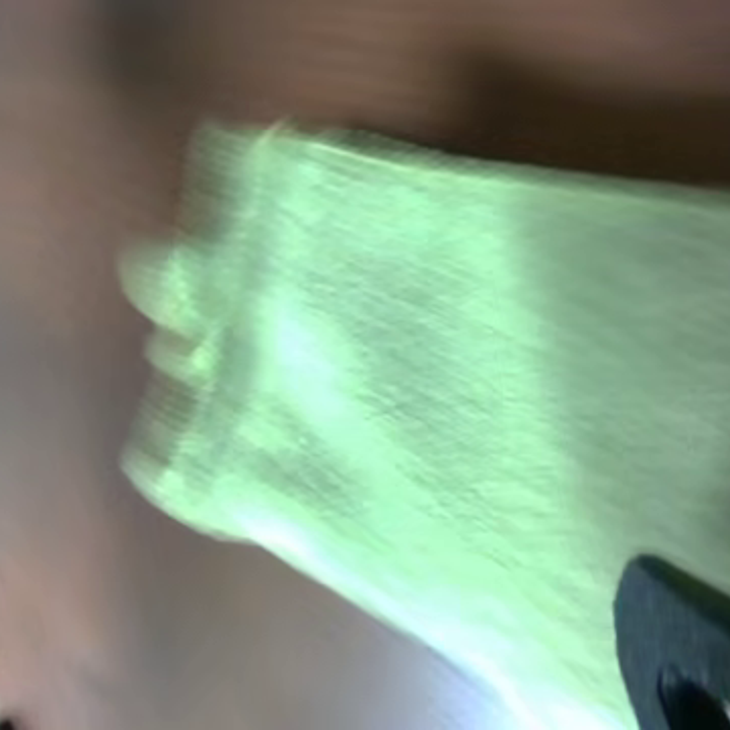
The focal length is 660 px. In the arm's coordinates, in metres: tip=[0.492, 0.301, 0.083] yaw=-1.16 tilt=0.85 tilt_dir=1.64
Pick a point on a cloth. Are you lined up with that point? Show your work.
Cloth: at (526, 374)
Spot straight below the gripper: (561, 472)
Error right in the picture: about -0.011 m
Error up in the picture: about 0.021 m
Picture right, in the arm's axes = (cos(yaw), sin(yaw)) = (cos(-1.16), sin(-1.16)) = (0.399, -0.917)
Picture up, in the arm's axes = (-sin(yaw), cos(yaw)) = (0.917, 0.399)
Move = error right * picture right + error up * picture up = -0.011 * (0.399, -0.917) + 0.021 * (0.917, 0.399) = (0.015, 0.018) m
New position = tip + move = (0.492, 0.301) + (0.015, 0.018) = (0.507, 0.319) m
Distance to move = sqrt(0.015^2 + 0.018^2) = 0.023 m
Lined up (within 0.02 m)? 0.023 >= 0.02, so no
